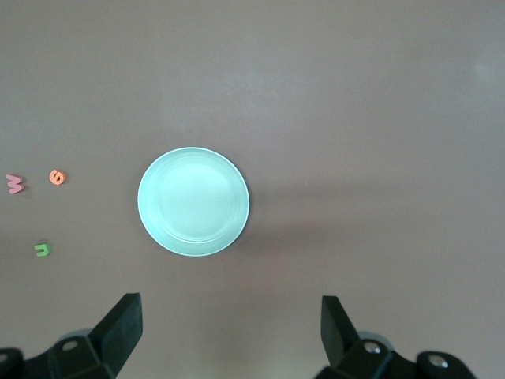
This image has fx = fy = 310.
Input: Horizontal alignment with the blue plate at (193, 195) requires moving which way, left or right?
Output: I'd say left.
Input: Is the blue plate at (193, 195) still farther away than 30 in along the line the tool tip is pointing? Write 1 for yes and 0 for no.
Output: 0
